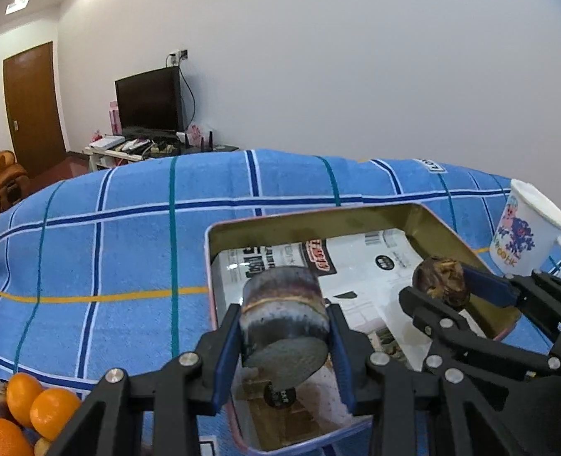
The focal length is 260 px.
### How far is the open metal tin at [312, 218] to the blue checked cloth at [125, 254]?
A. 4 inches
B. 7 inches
B

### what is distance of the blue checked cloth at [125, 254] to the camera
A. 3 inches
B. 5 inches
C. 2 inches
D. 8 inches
D

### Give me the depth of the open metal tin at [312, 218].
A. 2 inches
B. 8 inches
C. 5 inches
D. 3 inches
B

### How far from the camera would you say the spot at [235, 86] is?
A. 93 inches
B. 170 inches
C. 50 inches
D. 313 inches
C

